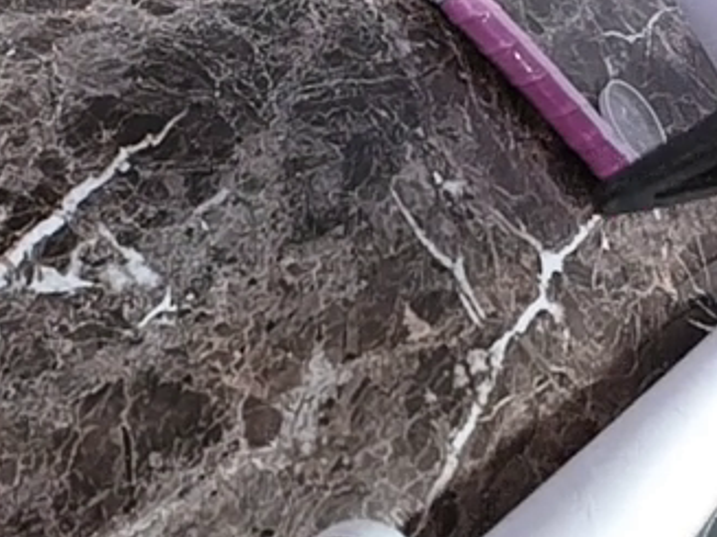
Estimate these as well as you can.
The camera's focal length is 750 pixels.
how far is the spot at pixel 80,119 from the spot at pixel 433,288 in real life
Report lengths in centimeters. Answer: 15.9cm
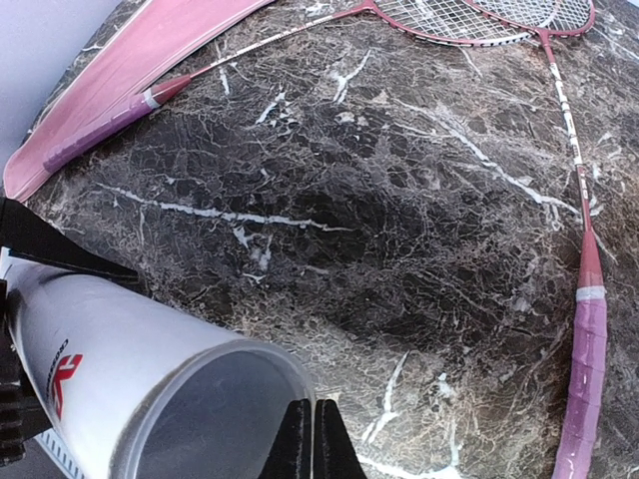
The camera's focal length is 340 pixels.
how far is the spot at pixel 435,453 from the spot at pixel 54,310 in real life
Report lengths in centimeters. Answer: 23.9cm
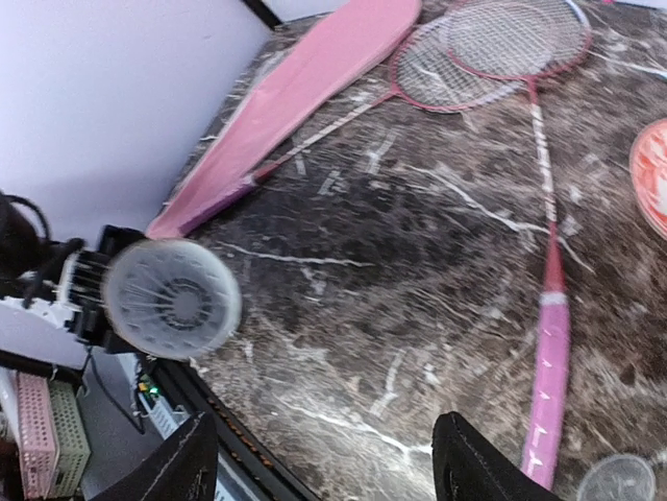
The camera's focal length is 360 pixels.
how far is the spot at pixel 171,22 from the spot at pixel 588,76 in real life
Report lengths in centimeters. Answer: 78.5cm
